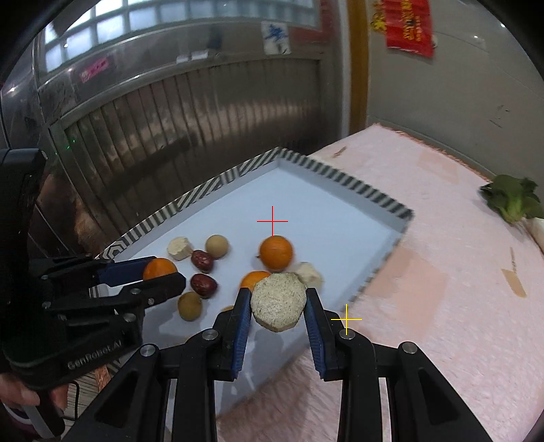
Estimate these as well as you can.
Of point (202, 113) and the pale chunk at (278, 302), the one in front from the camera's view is the pale chunk at (278, 302).
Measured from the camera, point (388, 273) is 7.5 inches away.
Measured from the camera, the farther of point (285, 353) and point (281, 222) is point (281, 222).
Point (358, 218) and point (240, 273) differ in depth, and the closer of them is point (240, 273).
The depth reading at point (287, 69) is 14.6 inches.
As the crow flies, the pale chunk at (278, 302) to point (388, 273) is 5.5 inches.
